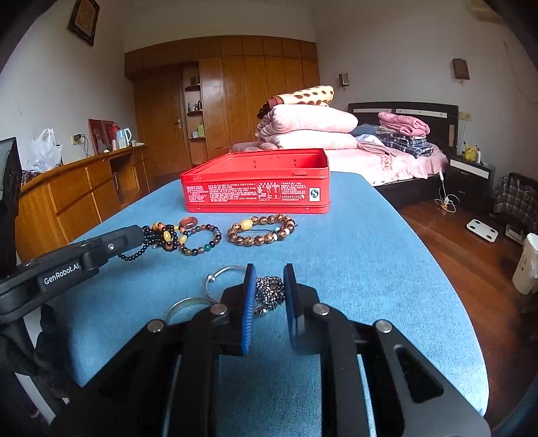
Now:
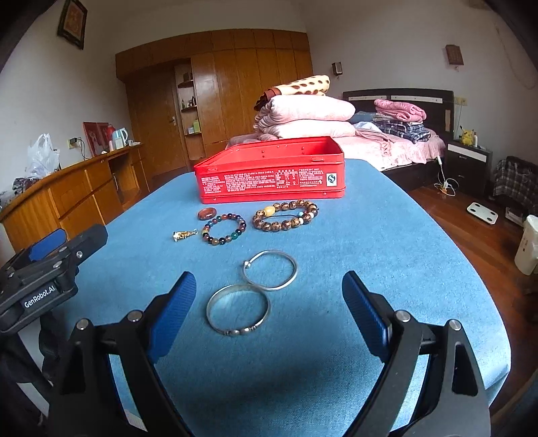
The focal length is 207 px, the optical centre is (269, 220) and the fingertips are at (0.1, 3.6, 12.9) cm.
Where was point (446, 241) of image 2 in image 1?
[430, 266]
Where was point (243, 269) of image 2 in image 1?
[206, 283]
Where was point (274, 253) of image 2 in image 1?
[239, 269]
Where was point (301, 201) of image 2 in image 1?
[280, 215]
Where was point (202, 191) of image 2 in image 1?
[187, 200]
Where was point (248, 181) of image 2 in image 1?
[230, 192]
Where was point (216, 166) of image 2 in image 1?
[200, 175]
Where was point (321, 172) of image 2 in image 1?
[303, 187]
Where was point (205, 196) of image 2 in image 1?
[189, 205]
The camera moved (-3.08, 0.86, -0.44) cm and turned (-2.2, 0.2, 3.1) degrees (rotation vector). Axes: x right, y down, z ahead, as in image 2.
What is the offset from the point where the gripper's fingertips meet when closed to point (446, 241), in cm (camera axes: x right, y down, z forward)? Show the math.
In image 1: (430, 266)
Lens distortion: too large to triangulate
Depth ~ 16.8 cm
Right of the camera ~ 19.9 cm
Down from the camera ~ 2.4 cm
Offset = (right, down, depth) - fingertips = (19.9, 2.4, 16.8) - (0.1, 3.6, 12.9) = (19.8, -1.2, 3.9) cm
Would closing now pinch that exact spot? no
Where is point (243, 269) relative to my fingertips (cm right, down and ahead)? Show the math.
In image 1: (206, 283)
Lens distortion: too large to triangulate
Depth ~ 18.2 cm
Right of the camera = (x - centre x) * depth / focal length = (243 - 269) * 18.2 / 207 = -2.3 cm
Down from the camera = (y - centre y) * depth / focal length = (269 - 220) * 18.2 / 207 = 4.3 cm
Offset = (right, down, depth) - fingertips = (-2.3, 4.3, 18.2) - (0.1, 3.6, 12.9) = (-2.4, 0.7, 5.3) cm
Would closing now pinch that exact spot? no
